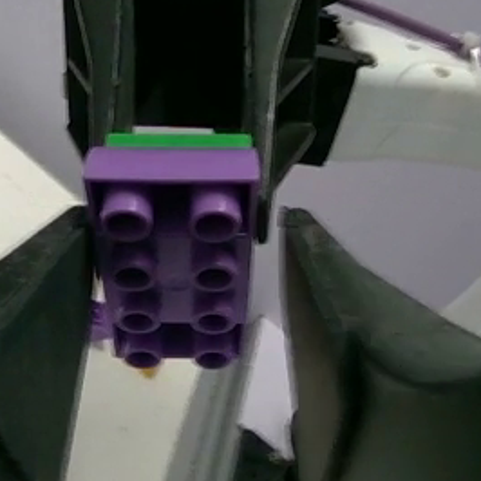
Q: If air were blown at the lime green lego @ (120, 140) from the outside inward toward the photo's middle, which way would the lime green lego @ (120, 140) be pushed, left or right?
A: right
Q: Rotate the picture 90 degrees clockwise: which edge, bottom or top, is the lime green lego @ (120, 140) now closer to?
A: top
